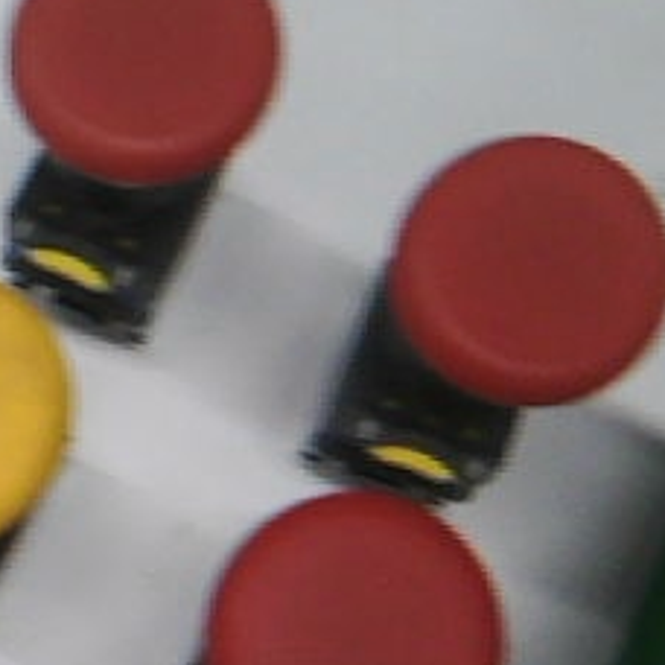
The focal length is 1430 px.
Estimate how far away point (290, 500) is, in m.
0.26
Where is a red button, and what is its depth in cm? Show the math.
Location: (147, 36)
Opposite edges: (13, 53), (278, 53)
Size in pixels = 278 - 13 = 265 px
Actual size ≈ 3.6 cm
Distance = focal length * actual size / size in pixels = 1430 * 3.6 / 265 = 19.4 cm
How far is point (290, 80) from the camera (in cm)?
27.7
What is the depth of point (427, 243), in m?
0.19
